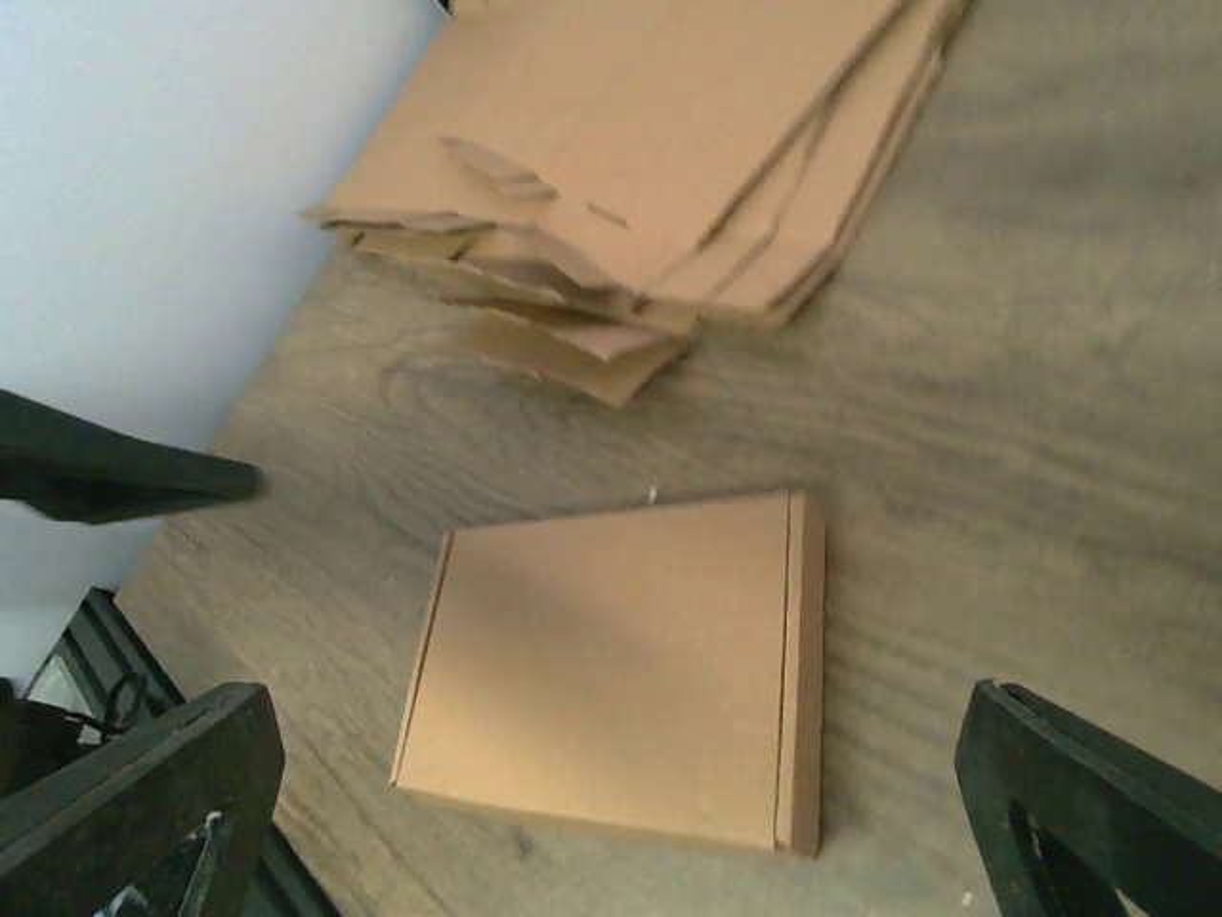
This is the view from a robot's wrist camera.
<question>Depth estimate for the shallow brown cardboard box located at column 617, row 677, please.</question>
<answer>0.312 m</answer>
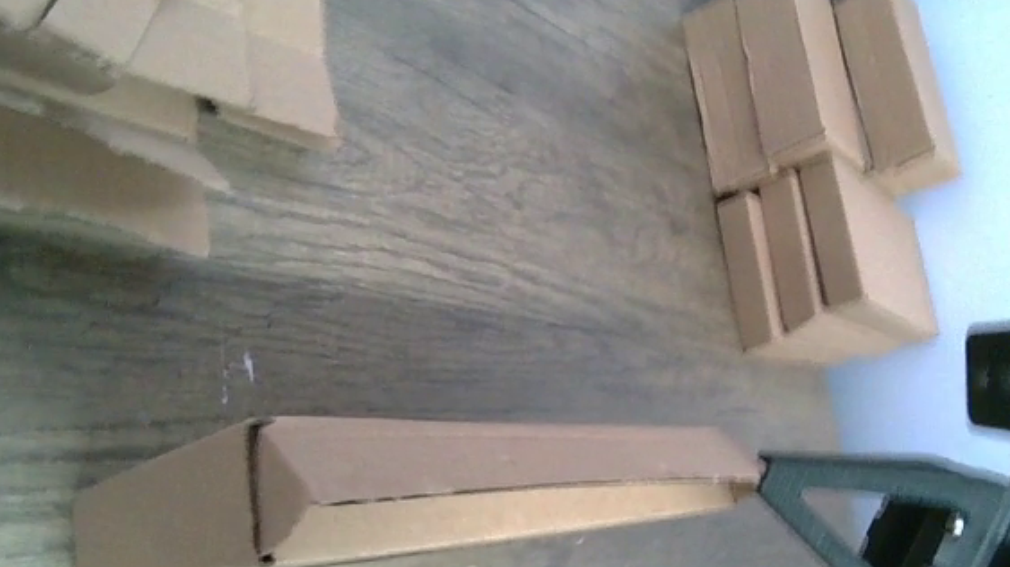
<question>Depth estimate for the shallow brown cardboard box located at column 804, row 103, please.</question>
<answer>0.585 m</answer>
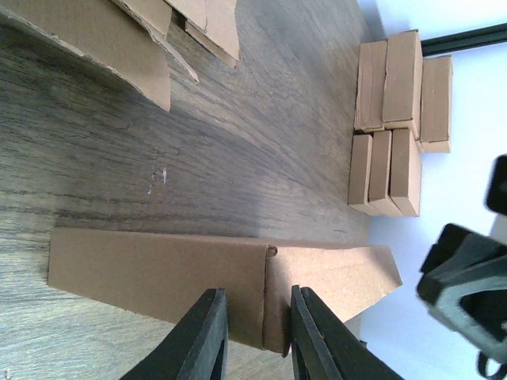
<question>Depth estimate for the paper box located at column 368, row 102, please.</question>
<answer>0.599 m</answer>
